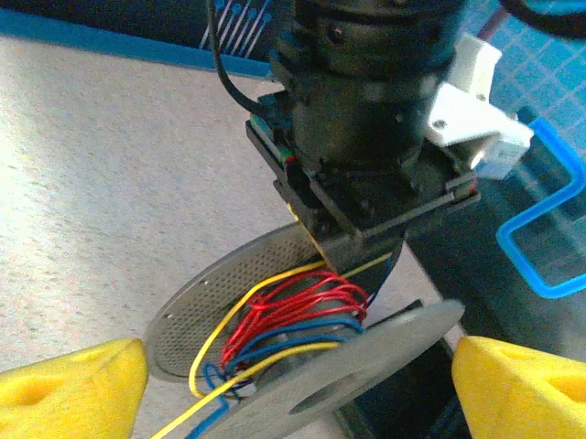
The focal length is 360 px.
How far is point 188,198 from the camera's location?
0.46 metres

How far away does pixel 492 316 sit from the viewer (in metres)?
0.60

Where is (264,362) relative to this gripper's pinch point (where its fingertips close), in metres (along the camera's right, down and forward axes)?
(-0.017, 0.039, 0.096)

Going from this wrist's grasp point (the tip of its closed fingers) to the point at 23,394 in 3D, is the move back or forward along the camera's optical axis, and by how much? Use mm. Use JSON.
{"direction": "back", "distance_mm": 21}

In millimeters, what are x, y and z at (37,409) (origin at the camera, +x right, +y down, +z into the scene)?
(-44, 32, 61)

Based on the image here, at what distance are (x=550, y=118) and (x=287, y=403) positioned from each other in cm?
54.9

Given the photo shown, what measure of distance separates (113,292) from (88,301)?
23mm

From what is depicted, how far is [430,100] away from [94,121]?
1.477 feet

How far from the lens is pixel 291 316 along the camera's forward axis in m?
0.21

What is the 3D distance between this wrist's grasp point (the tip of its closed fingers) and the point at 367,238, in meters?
0.05

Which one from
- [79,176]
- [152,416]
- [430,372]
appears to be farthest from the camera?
[430,372]

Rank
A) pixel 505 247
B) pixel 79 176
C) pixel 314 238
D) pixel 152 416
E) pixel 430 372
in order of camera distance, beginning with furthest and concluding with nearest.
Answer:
pixel 505 247 > pixel 430 372 > pixel 79 176 > pixel 152 416 > pixel 314 238

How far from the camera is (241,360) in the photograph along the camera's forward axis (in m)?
0.21

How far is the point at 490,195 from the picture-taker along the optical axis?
0.57 meters

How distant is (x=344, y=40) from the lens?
3.99 inches

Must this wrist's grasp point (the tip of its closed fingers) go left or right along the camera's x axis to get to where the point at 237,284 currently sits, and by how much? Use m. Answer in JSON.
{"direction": "left", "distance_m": 0.032}

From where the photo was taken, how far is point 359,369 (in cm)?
19.9

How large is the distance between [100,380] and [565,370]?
0.313 ft

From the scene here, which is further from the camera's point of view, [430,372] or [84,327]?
[430,372]

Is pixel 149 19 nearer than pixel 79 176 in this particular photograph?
No

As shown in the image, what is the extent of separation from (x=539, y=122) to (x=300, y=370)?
0.55 m

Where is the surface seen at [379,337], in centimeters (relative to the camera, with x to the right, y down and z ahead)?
(3.8, 5.2, 16.1)

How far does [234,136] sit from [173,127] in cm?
10.2

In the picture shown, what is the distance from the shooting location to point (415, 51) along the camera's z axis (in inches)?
4.07

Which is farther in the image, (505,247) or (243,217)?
(505,247)

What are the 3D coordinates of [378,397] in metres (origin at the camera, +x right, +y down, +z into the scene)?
(0.105, 0.218, 0.446)

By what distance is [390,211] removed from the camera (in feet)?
0.43
